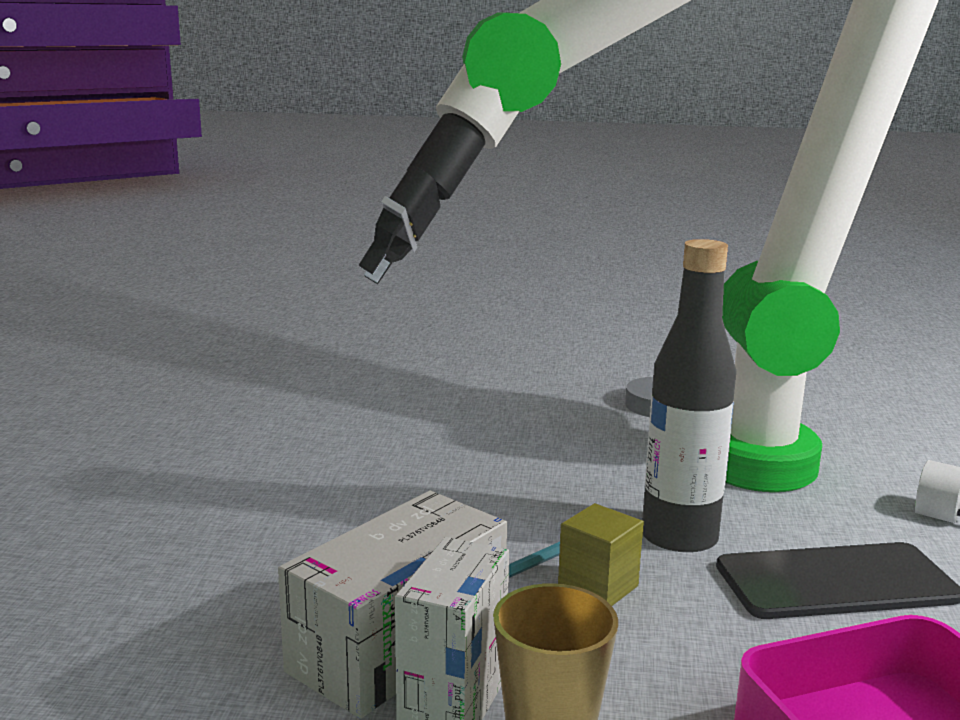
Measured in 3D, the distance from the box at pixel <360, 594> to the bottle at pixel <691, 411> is 288 mm.
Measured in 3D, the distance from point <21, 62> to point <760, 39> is 2397 mm.
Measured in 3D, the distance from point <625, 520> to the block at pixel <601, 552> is 34 mm.
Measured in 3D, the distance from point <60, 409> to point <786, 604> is 717 mm.
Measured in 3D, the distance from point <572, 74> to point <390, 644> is 3252 mm.
